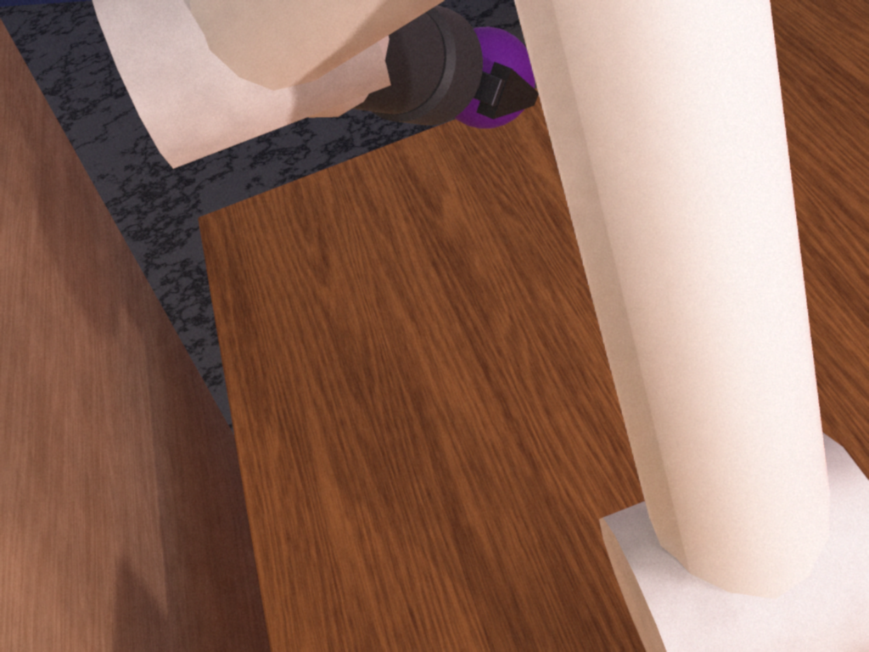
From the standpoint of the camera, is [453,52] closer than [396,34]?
No

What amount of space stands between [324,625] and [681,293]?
1.620 feet

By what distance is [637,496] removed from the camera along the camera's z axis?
0.827 meters

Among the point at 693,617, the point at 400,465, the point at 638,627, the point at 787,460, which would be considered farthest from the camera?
the point at 400,465

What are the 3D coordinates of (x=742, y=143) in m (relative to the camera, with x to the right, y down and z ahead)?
(0.097, -0.058, 0.374)

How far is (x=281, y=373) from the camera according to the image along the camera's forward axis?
1.031m

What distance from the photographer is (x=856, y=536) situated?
0.505 m

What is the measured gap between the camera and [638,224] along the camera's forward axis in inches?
15.39

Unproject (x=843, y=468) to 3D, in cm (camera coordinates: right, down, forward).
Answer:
(18.0, 6.3, 52.3)

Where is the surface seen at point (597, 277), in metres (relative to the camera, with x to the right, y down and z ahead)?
(0.058, -0.018, 0.426)

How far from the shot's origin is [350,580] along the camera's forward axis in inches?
33.12

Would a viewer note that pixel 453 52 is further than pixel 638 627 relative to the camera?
Yes

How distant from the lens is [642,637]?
58.3 centimetres

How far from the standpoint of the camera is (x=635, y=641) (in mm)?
743

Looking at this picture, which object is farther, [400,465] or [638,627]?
[400,465]

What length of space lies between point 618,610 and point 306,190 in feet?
2.070

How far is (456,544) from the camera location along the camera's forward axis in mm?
839

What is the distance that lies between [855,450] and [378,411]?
1.204 feet

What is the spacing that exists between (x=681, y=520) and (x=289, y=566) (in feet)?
1.453

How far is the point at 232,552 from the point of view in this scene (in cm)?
120.8

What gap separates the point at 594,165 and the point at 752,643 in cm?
23.7

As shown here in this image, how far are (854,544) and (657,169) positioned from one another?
22.1cm

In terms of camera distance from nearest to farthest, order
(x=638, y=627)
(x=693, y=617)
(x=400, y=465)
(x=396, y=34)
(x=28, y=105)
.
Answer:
(x=693, y=617)
(x=638, y=627)
(x=396, y=34)
(x=400, y=465)
(x=28, y=105)
